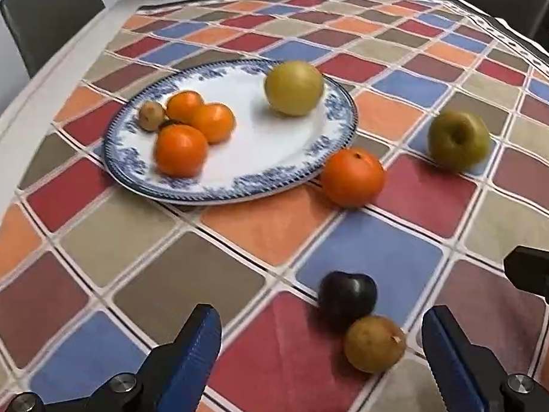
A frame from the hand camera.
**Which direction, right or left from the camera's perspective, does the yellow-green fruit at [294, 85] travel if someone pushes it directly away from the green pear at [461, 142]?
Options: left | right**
left

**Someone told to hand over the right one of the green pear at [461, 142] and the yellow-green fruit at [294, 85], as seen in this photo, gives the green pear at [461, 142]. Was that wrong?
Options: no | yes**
no

